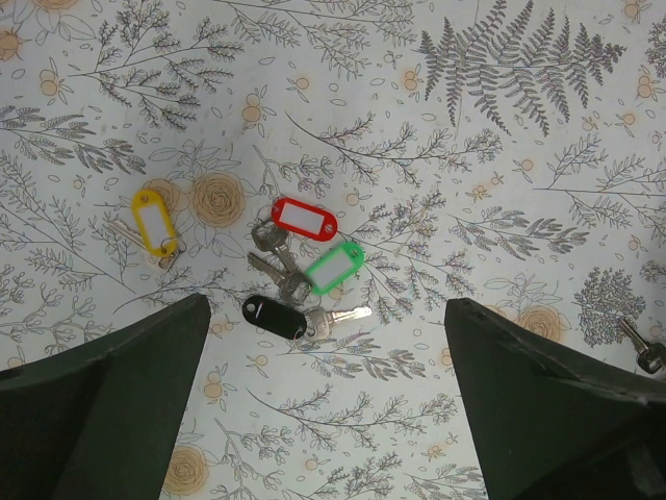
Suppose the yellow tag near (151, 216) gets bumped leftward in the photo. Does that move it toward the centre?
no
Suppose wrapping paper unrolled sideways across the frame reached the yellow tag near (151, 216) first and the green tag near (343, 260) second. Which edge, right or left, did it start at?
left
